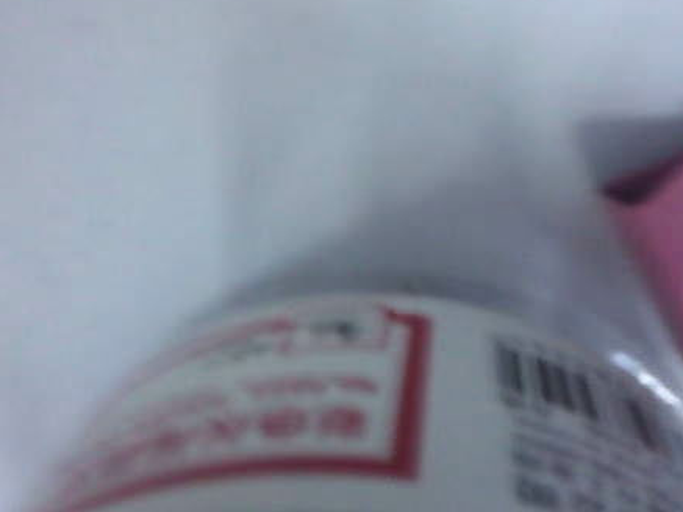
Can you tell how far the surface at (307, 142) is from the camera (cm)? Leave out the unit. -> 8.8
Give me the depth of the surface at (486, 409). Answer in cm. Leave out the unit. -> 7.9
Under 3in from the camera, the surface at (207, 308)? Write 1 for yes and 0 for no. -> 0
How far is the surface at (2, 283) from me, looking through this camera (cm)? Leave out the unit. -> 10.3
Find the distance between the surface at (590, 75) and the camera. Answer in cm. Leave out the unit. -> 8.0
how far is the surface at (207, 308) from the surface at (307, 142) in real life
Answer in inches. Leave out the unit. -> 1.1
